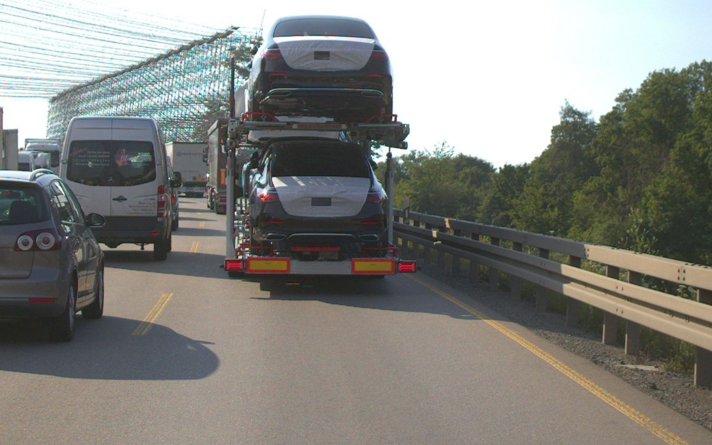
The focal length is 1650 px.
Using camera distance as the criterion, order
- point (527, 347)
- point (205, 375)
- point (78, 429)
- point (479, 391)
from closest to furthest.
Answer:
1. point (78, 429)
2. point (479, 391)
3. point (205, 375)
4. point (527, 347)

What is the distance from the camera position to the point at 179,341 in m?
15.3

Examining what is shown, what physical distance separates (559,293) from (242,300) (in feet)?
13.0

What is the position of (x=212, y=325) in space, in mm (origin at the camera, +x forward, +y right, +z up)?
(17082, -1493, -1058)

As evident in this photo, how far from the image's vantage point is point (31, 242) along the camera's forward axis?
14.5 metres

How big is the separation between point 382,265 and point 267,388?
9.19 meters

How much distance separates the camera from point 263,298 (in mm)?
20975

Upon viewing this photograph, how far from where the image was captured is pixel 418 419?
1060cm

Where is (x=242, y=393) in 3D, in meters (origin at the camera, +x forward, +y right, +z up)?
(11.84, -0.82, -1.22)

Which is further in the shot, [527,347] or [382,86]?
[382,86]

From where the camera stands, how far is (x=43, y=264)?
47.5 ft

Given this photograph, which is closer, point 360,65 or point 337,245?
point 360,65

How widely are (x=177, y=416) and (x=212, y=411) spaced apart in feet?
0.86

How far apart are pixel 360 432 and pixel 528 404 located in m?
1.80

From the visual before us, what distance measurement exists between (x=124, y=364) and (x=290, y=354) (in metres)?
1.71

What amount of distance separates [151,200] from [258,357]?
15.4 metres

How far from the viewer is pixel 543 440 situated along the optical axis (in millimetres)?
9848

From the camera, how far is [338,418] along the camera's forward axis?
10.7 meters

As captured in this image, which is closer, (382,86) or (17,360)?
(17,360)

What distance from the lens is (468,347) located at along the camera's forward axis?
50.3 feet

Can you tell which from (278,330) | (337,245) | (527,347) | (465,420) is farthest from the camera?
(337,245)

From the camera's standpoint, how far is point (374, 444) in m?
9.63

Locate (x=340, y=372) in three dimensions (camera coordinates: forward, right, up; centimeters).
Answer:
(1319, -12, -119)
